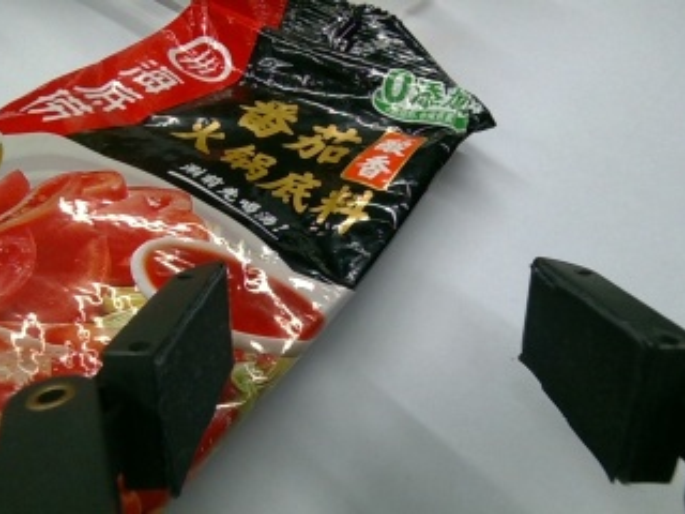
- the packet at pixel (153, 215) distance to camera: 5.0in
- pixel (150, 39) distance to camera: 7.7in
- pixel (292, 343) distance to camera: 4.6in
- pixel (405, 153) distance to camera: 6.2in
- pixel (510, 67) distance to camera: 9.7in
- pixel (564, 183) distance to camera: 7.7in
